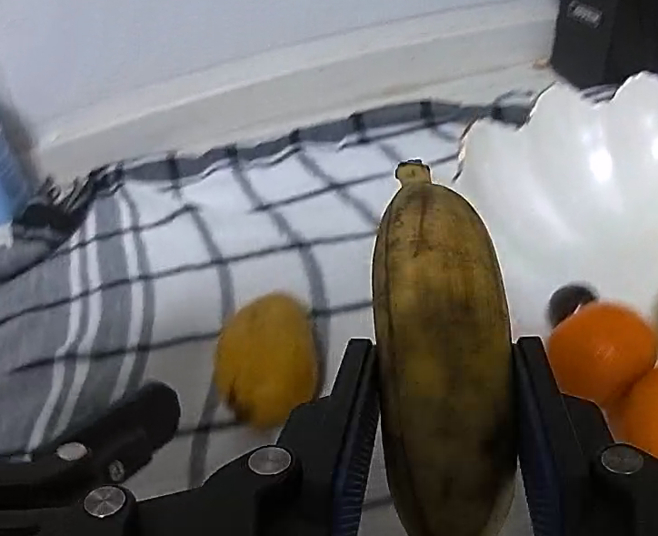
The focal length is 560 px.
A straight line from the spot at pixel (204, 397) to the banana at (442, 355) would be 0.206 meters long.
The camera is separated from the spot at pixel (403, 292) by 0.111 meters.
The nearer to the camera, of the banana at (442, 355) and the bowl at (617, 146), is the banana.
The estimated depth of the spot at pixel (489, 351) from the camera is 0.103 meters.
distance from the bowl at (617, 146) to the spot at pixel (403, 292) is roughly 0.257 meters
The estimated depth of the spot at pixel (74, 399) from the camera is 0.297 meters.
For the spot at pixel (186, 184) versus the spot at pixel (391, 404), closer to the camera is the spot at pixel (391, 404).
